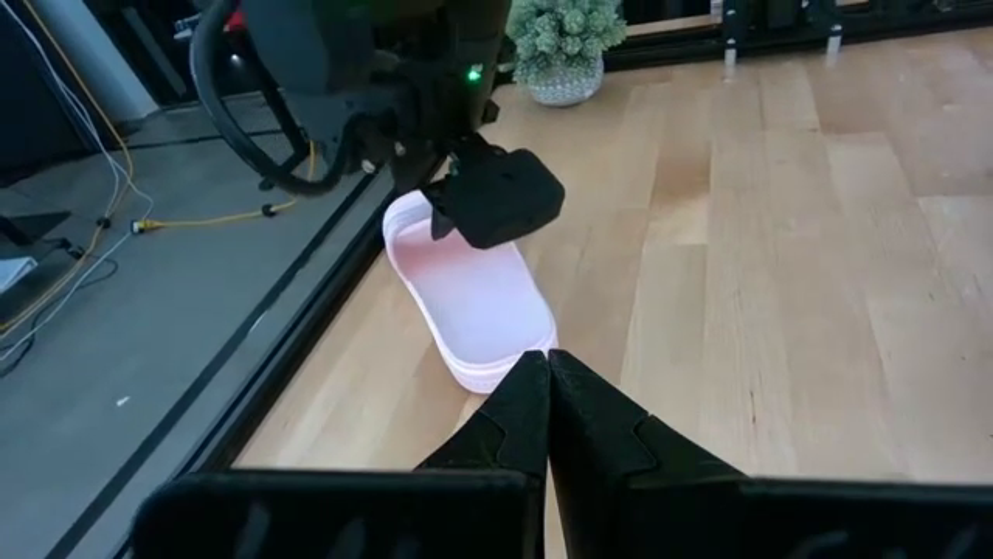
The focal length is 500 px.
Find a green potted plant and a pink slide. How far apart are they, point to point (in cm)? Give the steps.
Green potted plant: at (563, 31), depth ≈ 53.3 cm
Pink slide: at (474, 289), depth ≈ 38.1 cm
Difference across the image ≈ 28.7 cm
Depth difference = 53.3 − 38.1 = 15.2 cm
Straight-line distance = √(difference across the image² + depth difference²) = √(28.7² + 15.2²) = 32.5 cm
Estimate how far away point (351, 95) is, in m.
0.26
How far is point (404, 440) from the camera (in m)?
0.32
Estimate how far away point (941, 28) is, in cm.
53.5
